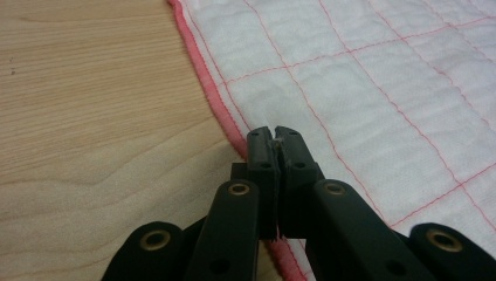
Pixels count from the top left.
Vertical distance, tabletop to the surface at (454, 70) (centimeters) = 0.0
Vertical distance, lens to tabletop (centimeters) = 10.3
